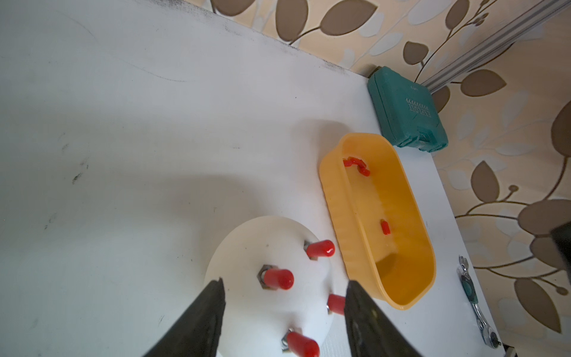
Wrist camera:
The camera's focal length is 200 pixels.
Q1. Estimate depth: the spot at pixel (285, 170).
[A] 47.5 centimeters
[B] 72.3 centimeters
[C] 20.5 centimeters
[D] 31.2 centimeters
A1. D

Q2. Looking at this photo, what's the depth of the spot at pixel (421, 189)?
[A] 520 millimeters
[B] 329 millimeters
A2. A

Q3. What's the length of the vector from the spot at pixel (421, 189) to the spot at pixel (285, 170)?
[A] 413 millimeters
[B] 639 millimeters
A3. A

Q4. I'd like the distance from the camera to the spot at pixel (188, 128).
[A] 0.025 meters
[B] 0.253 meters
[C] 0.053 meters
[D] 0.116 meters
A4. B

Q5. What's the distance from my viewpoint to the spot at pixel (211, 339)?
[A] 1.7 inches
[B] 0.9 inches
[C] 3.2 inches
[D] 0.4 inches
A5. C

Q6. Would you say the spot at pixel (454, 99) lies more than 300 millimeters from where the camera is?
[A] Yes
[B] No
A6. A

